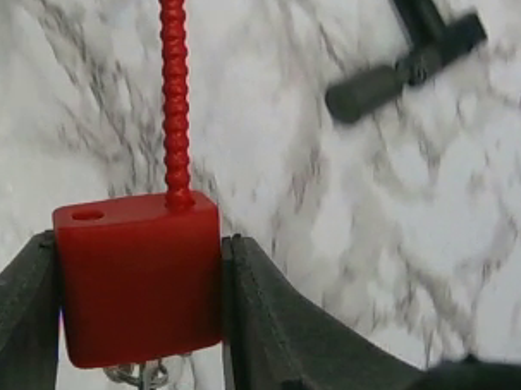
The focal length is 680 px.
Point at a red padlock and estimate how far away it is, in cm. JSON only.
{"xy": [138, 260], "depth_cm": 13.1}
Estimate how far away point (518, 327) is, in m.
0.481
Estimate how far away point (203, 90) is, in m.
0.383
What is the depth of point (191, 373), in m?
0.380
